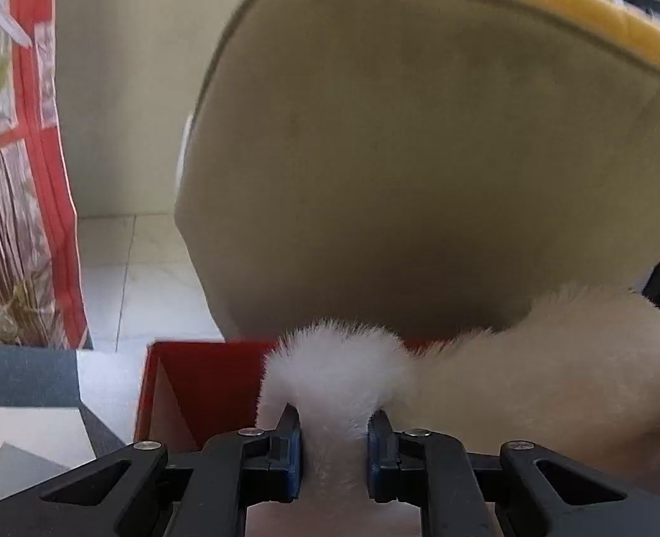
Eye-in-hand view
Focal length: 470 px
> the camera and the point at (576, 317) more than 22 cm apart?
no
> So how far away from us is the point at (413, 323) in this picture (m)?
about 0.358 m
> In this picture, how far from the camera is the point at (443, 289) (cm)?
about 32.3 cm
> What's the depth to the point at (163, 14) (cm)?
about 116.9 cm
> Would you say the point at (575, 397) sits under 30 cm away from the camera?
yes
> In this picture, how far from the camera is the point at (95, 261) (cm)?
about 132.1 cm
